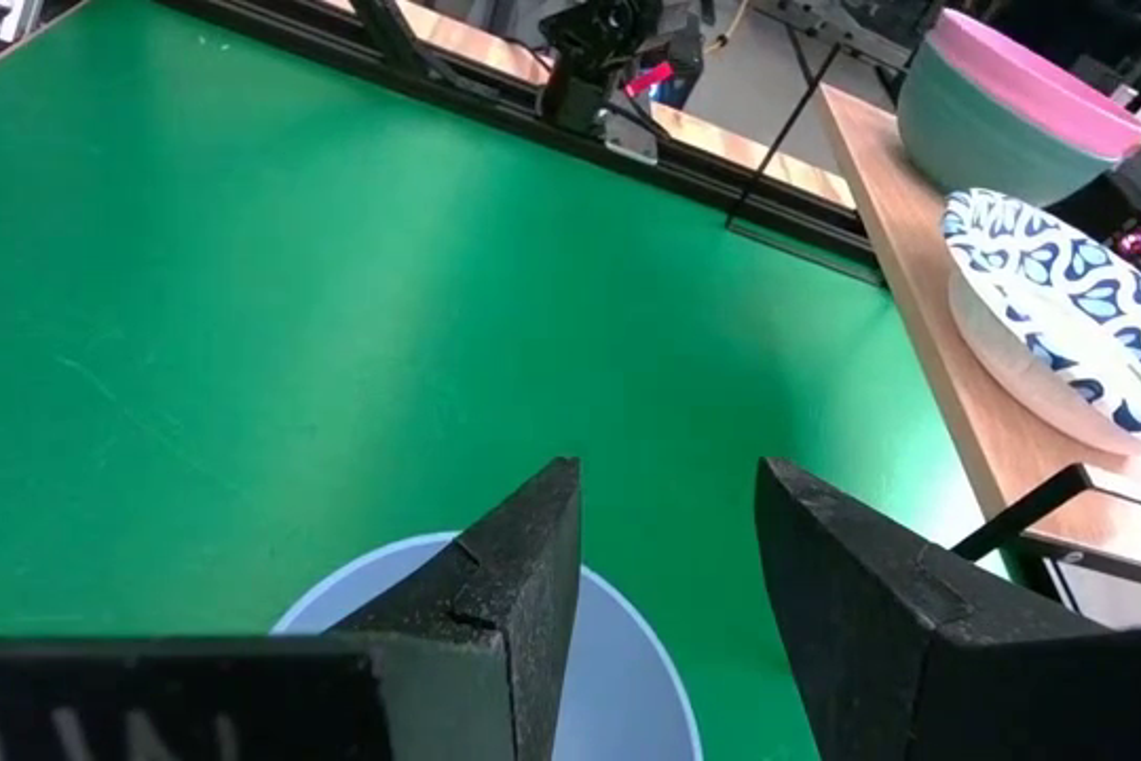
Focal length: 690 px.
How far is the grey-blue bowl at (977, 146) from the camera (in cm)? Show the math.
Real size ≈ 12.0 cm
Edges: (900, 94), (1063, 196)
Size in the image = √((1063 − 900)² + (196 − 94)²) = 192 px
Distance from the camera = focal length × real size ÷ size in the image = 690 × 12.0 ÷ 192 = 43.1 cm
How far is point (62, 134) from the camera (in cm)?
40.3
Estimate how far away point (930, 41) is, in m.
0.416
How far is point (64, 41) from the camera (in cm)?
45.9
